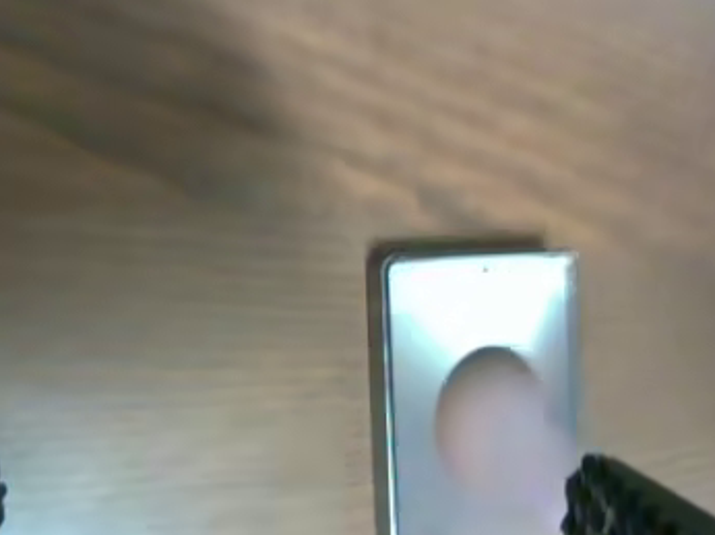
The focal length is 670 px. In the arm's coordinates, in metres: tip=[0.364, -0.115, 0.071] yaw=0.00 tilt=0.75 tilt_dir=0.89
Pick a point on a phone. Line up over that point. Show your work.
Phone: at (470, 298)
Where the gripper would land: (112, 422)
Error right in the image ≈ 0.115 m
Error up in the image ≈ 0.034 m
Image right, in the arm's axes = (cos(yaw), sin(yaw)) = (cos(0.00), sin(0.00)) = (1.000, 0.000)
Image up, in the arm's axes = (-sin(yaw), cos(yaw)) = (0.000, 1.000)
Move = error right × image right + error up × image up = 0.115 × (1.000, 0.000) + 0.034 × (0.000, 1.000) = (0.115, 0.034) m
Goal = tip + move = (0.364, -0.115) + (0.115, 0.034) = (0.479, -0.081) m
Length of the move = √(0.115² + 0.034²) = 0.120 m
Lined up already (within 0.02 m)? 0.120 ≥ 0.02, so no
